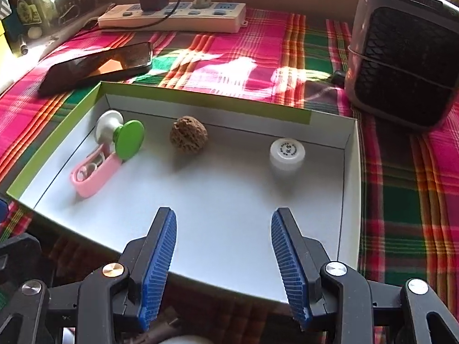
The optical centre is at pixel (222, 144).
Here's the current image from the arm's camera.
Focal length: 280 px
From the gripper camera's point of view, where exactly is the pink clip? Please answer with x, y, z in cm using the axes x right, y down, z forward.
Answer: -10.2, 2.5, 20.2
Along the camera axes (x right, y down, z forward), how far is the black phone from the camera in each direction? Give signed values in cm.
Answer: -12.3, -10.4, 33.7
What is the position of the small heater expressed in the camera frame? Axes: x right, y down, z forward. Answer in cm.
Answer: 16.2, -8.3, 19.2
